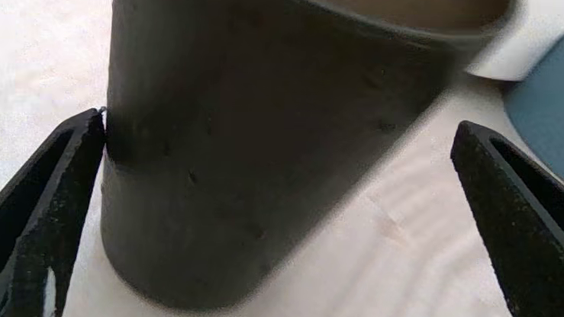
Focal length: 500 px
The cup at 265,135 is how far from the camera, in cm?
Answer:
Maybe 9.2 cm.
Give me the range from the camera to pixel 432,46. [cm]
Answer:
7.7 cm or so.
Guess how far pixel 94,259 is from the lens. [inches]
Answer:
Roughly 6.1 in from the viewpoint.
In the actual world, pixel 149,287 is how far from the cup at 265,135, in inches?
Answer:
~3.1 in
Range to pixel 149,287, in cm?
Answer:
Its depth is about 14.7 cm.
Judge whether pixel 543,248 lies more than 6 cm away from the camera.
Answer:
yes
